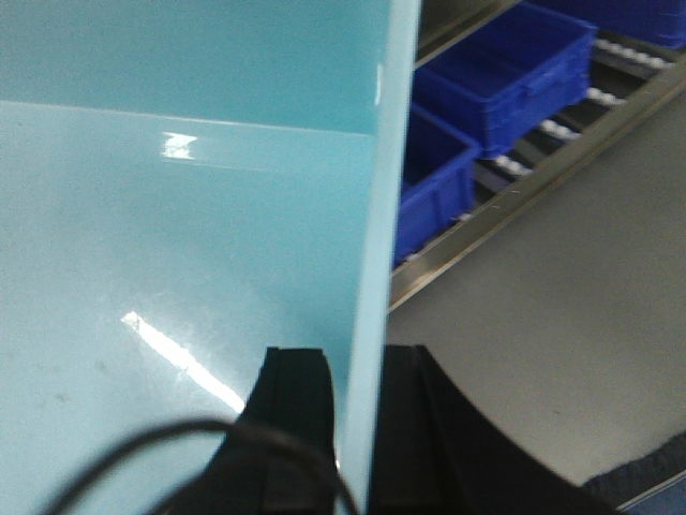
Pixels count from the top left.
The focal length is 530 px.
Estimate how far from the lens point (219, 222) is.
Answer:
8.0 inches
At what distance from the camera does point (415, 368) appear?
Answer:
3.9 inches
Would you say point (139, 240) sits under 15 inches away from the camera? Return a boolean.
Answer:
true
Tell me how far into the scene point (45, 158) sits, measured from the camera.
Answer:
8.4 inches
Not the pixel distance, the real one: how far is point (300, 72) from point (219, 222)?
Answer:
2.6 inches
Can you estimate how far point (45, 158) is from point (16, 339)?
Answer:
2.8 inches
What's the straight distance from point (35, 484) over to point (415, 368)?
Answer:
6.0 inches
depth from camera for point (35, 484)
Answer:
7.1 inches
